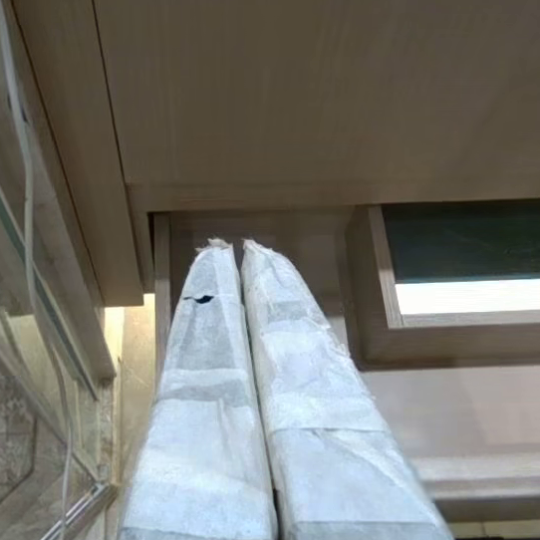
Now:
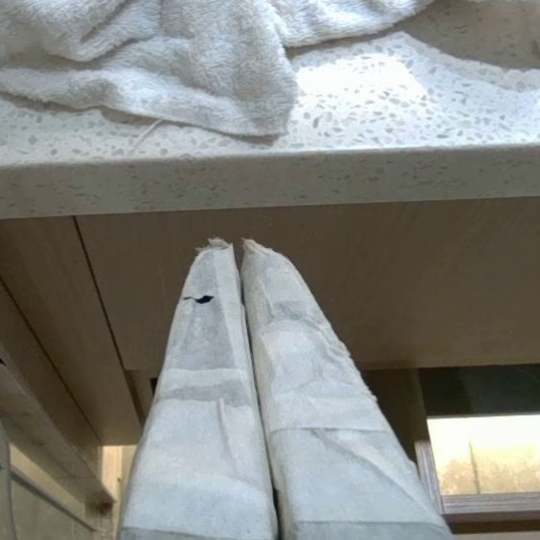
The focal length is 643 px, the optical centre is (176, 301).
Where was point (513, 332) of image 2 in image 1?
[450, 149]
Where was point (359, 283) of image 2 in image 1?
[312, 76]
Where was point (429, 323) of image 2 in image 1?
[377, 134]
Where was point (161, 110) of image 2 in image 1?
out of view
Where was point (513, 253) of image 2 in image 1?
[434, 39]
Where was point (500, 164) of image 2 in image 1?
out of view
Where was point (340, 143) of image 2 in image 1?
out of view
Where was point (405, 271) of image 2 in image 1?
[349, 61]
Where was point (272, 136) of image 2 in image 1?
out of view
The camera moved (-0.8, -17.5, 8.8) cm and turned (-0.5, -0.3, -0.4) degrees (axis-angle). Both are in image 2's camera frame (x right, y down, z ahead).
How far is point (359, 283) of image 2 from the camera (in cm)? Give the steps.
Match in image 1: (312, 76)
Lens distortion: small
With the camera's turn undone = (312, 76) rotated by (0.5, 0.3, 0.4) degrees = (318, 70)
Disparity in y = 70 - 283 = -213 px
Pixels from centre = 70 - 301 = -231 px
Depth = (focal length * move down - pixels from centre * move ahead) / disparity = (643 * (-17.5) - (-231) * 8.8) / (-213) = (-11252.5 - (-2032.8)) / (-213) = -9219.7 / (-213) = 43.3 cm
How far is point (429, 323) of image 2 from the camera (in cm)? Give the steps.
Match in image 1: (377, 134)
Lens distortion: small
With the camera's turn undone = (377, 134) rotated by (0.5, 0.3, 0.4) degrees = (382, 129)
Disparity in y = 129 - 323 = -194 px
Pixels from centre = 129 - 301 = -172 px
Depth = (focal length * move down - pixels from centre * move ahead) / disparity = (643 * (-17.5) - (-172) * 8.8) / (-194) = (-11252.5 - (-1513.6)) / (-194) = -9738.9 / (-194) = 50.2 cm
